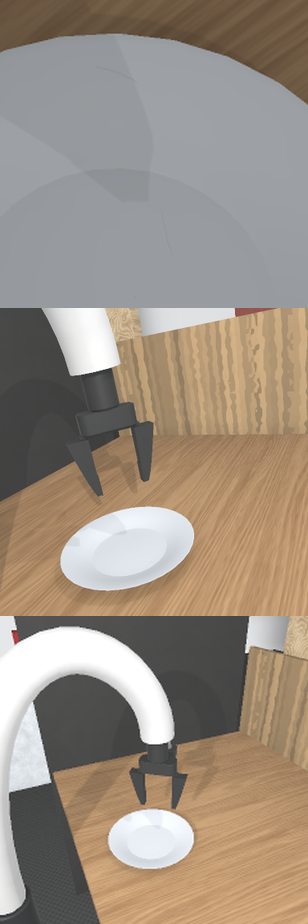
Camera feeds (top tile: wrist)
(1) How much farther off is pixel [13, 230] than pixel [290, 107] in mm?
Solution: 27
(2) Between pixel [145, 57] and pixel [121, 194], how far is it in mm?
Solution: 51
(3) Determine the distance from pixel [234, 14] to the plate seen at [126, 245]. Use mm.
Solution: 92
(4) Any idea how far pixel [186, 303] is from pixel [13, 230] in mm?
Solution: 69
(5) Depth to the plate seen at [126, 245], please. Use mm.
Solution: 202
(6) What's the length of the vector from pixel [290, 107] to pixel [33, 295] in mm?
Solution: 116
